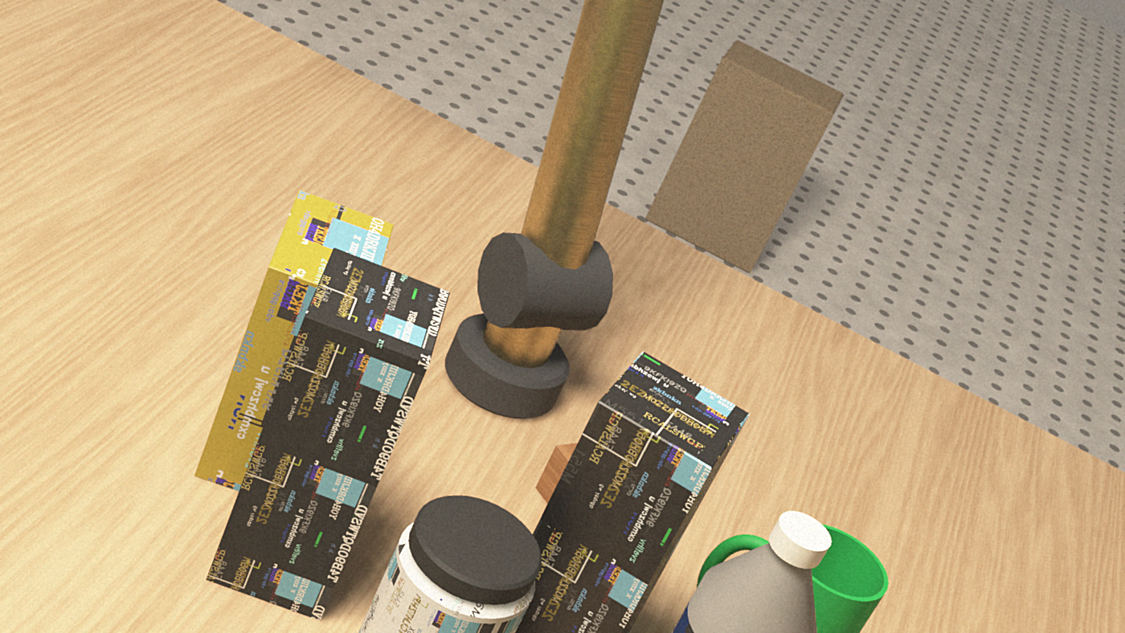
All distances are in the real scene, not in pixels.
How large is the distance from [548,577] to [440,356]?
324 millimetres

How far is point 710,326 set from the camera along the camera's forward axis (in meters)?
1.47

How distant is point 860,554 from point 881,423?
14.53 inches

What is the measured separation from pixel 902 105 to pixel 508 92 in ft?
3.75

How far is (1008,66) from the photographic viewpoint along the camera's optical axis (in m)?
4.51

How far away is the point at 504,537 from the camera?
0.96 meters

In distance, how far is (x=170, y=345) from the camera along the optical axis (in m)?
1.17

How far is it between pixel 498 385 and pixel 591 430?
11.56 inches

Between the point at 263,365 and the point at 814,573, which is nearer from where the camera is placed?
the point at 263,365

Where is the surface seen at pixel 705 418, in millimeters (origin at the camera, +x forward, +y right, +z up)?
(960, 78, -55)

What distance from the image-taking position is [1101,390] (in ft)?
10.34

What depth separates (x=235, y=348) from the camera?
119.3cm

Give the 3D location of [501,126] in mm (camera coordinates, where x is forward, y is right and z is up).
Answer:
(3098, -108, 334)

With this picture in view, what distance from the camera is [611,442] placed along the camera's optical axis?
3.083ft

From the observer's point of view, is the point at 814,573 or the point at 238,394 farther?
the point at 814,573

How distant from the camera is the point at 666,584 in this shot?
116.2 cm

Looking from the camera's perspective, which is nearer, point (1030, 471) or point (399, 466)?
point (399, 466)
